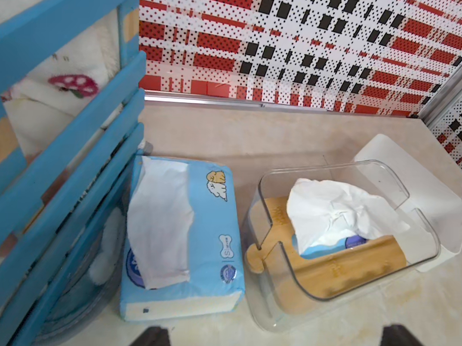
The true width of the white tissue sheet @ (160, 211) is 5.2 centimeters.
